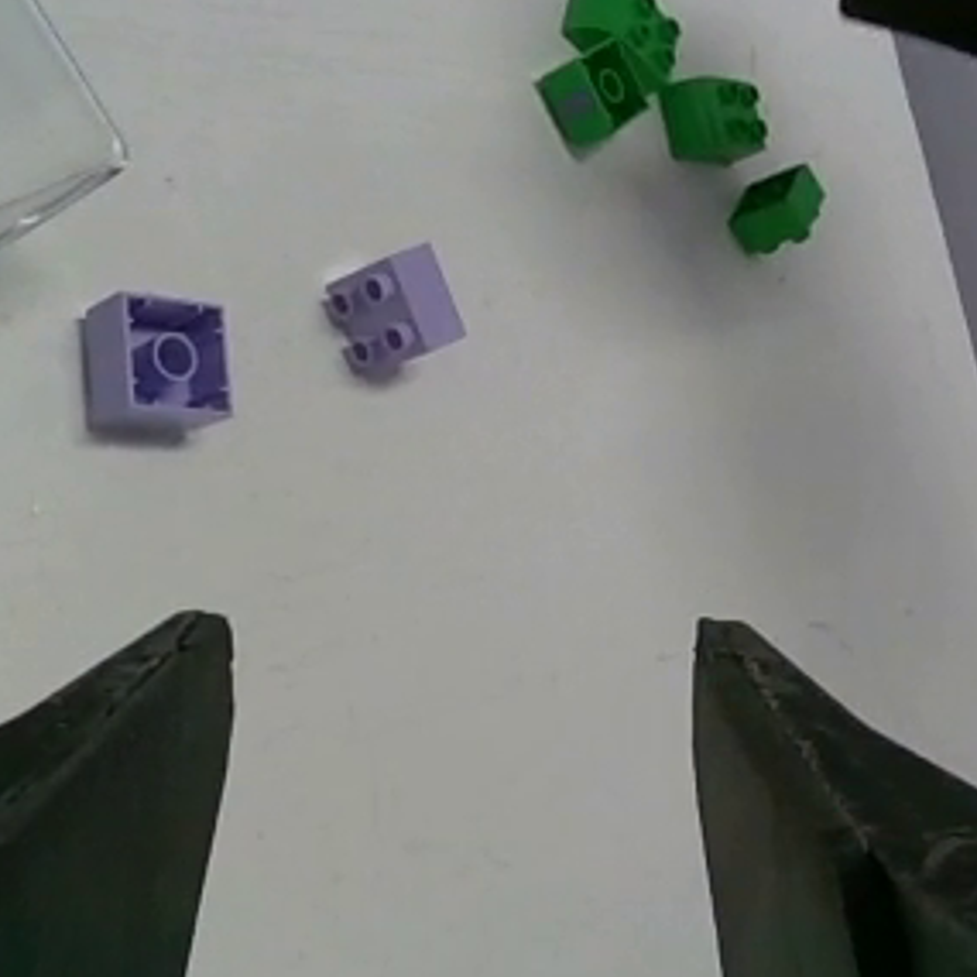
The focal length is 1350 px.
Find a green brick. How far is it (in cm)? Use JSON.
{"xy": [711, 114], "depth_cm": 57.6}
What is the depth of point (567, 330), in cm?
50.9
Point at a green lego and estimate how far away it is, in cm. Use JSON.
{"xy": [779, 210], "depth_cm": 59.0}
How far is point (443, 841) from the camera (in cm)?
42.0
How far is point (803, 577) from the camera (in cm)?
59.6
